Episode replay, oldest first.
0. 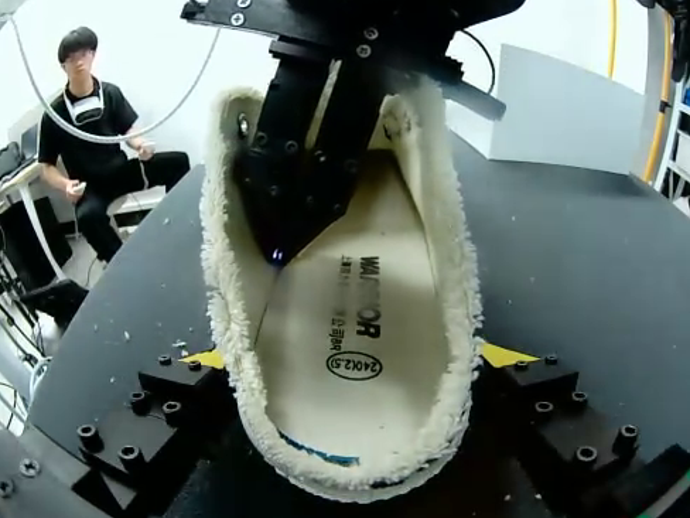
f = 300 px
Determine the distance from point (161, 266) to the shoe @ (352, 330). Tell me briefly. I get 5.7 in.
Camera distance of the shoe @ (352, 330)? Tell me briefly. The depth is 4.1 in.
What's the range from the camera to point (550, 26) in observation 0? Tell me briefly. Looks like 35.7 in.
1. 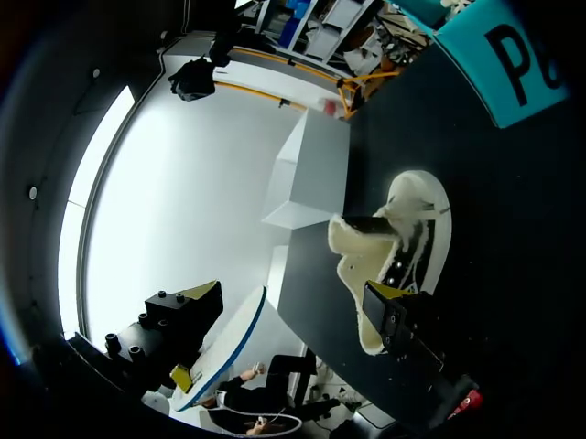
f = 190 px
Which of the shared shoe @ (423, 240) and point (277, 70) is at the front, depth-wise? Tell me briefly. The shared shoe @ (423, 240), I think.
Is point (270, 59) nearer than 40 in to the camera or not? no
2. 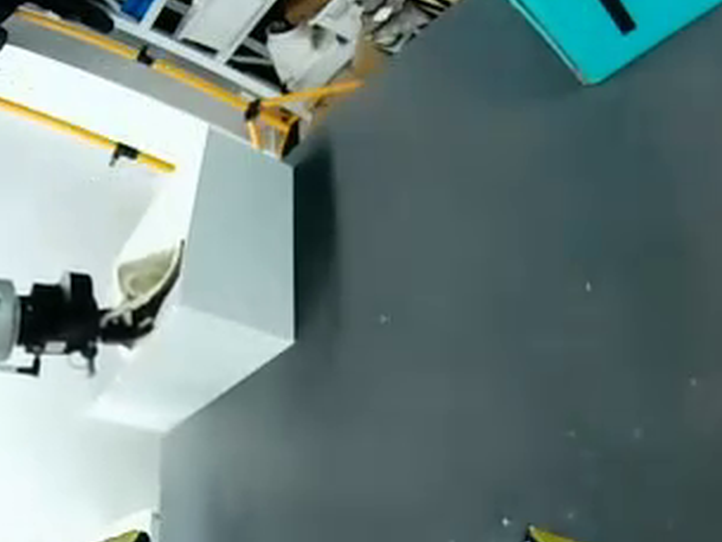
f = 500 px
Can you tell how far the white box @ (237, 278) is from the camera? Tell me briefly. It's about 21.1 in away.
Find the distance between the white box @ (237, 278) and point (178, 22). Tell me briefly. Somewhere around 101.8 in.
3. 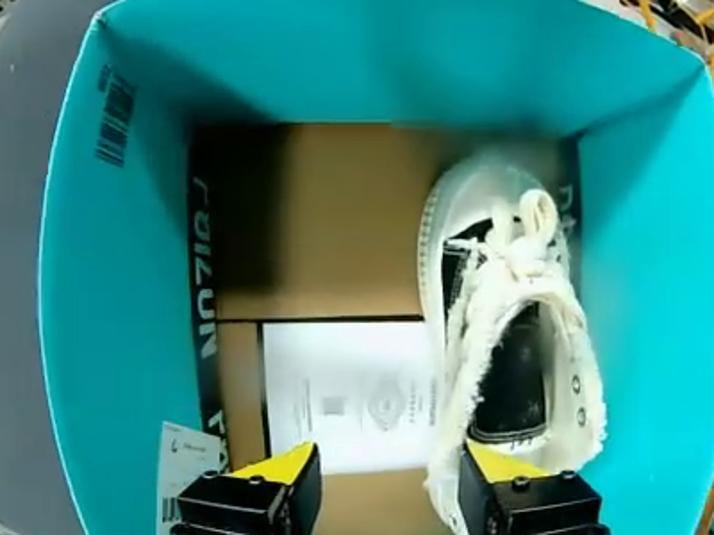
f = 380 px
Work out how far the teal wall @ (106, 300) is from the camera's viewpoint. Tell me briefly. Around 5.3 in.
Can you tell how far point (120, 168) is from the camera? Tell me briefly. Approximately 5.7 in.
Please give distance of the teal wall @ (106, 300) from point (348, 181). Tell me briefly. Roughly 6.7 in.
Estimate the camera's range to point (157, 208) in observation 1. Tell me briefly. About 54.0 in.
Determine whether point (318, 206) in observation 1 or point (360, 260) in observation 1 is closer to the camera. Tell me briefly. It's point (360, 260) in observation 1.
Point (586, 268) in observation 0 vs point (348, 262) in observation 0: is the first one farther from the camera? yes
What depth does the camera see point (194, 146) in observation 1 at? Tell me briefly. Somewhere near 60.3 in.
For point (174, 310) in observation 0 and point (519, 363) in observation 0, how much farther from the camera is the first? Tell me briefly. I'd say 2.7 in.
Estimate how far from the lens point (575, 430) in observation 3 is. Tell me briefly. It's about 6.3 in away.
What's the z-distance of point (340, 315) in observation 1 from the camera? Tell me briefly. It's roughly 14.3 in from the lens.
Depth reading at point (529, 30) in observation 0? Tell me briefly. The camera is 37.4 in from point (529, 30) in observation 0.
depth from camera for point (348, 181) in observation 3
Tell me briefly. 10.0 in or so.
